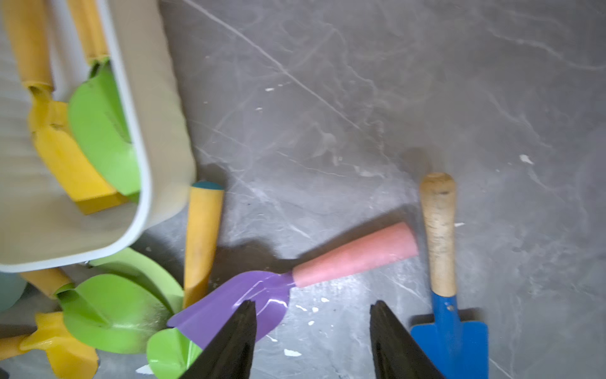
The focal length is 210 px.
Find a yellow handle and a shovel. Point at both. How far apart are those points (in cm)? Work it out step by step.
Yellow handle: at (205, 194), depth ≈ 17.0 cm
Shovel: at (390, 245), depth ≈ 16.2 cm
Offset across the image ≈ 14.9 cm
Depth offset = 17.0 − 16.2 = 0.8 cm
Total distance = √(offset across the image² + depth offset²) = √(14.9² + 0.8²) = 14.9 cm
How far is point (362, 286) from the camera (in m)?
0.193
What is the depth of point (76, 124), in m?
0.157
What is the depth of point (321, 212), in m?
0.188
